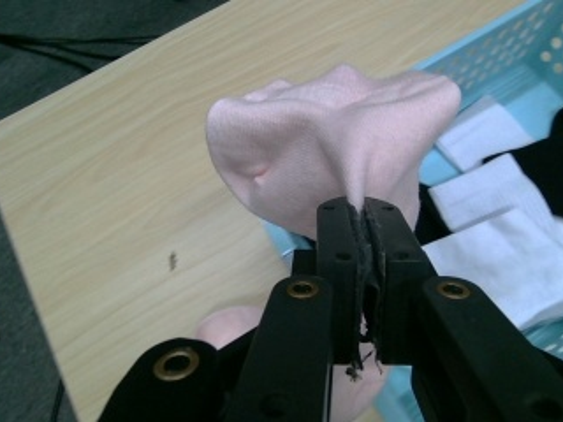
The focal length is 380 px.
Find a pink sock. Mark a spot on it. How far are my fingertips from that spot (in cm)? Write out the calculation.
Where the fingertips would meet: pixel (354, 236), depth: about 11.4 cm
Pink sock: pixel (331, 132), depth: about 12.6 cm
Forward = object depth - fingertip depth = 12.6 - 11.4 = 1.2 cm
Right of the fingertips: about -0.6 cm
Down from the fingertips: about -3.3 cm
Straight-line distance = sqrt(forward^2 + right^2 + down^2) = sqrt(1.2^2 + (-0.6)^2 + (-3.3)^2) = 3.6 cm
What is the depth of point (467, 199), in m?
0.28
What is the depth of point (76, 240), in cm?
32.3
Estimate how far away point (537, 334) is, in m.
0.28
